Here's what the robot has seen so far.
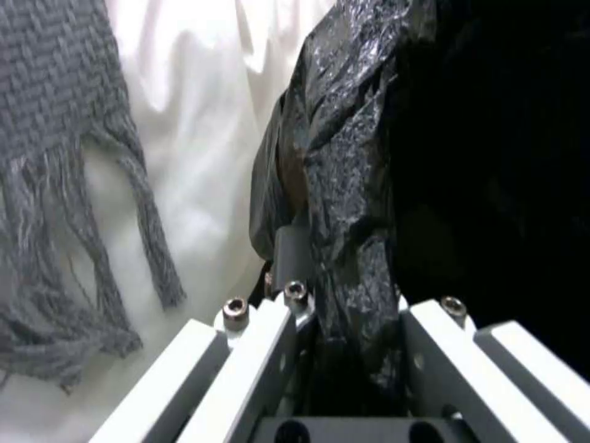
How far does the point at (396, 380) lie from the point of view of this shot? approx. 8.8cm
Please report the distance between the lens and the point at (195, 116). approx. 19.1cm
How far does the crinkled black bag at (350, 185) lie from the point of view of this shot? approx. 9.5cm
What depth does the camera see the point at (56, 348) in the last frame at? approx. 14.1cm
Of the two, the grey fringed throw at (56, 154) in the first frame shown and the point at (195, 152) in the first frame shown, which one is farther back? the point at (195, 152) in the first frame shown
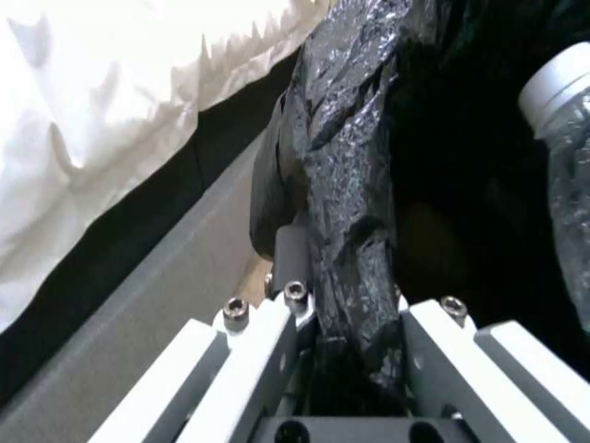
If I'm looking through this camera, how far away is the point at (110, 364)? approx. 38.8cm
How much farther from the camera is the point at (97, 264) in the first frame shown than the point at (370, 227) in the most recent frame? 6.5cm
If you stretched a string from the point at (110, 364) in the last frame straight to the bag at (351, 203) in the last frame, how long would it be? approx. 41.7cm
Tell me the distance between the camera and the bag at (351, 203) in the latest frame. approx. 9.2cm
